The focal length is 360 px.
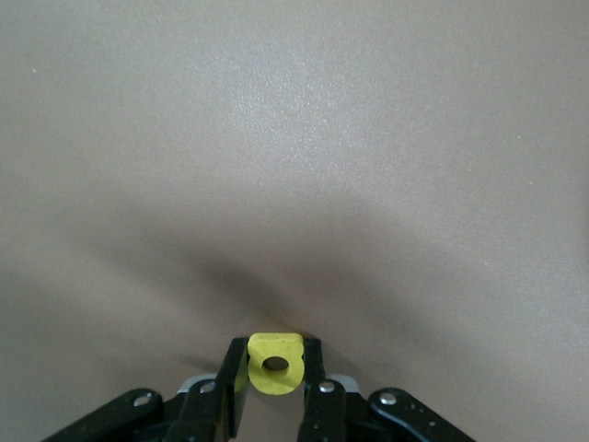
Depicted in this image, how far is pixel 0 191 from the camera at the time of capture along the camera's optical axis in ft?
0.496

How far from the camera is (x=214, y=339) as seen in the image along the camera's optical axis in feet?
0.517

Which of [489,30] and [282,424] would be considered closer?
[489,30]

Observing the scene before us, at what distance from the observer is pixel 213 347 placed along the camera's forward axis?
0.518 ft

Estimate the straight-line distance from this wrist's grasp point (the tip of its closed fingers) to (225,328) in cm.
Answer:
2.8

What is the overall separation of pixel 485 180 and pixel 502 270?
0.039 metres

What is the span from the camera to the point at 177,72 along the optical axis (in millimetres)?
145

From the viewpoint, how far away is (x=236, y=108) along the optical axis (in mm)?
146

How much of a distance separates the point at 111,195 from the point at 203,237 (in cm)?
4.3

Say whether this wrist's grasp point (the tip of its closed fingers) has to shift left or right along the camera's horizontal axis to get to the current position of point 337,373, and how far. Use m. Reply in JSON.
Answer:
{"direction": "right", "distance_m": 0.028}

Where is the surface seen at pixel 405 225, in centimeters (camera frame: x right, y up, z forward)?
(4.6, 0.0, 15.1)

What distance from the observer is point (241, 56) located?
0.144 meters

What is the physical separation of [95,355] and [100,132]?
3.88 inches

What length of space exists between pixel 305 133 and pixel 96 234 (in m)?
0.099

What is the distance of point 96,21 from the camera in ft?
0.469

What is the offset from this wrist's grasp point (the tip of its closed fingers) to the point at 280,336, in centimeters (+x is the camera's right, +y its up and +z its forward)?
(0.3, 1.5, -1.2)

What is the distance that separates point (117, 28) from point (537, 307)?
212 mm

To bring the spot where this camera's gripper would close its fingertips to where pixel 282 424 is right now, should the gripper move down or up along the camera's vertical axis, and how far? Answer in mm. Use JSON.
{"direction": "down", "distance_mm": 29}

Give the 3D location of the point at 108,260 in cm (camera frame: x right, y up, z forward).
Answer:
(-8.2, -1.5, 15.4)

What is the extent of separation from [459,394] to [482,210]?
3.27 inches

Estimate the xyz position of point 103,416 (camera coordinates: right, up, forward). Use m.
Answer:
(-0.056, -0.055, 0.101)

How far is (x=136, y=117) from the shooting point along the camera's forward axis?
14.7cm

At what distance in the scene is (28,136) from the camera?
0.148 meters
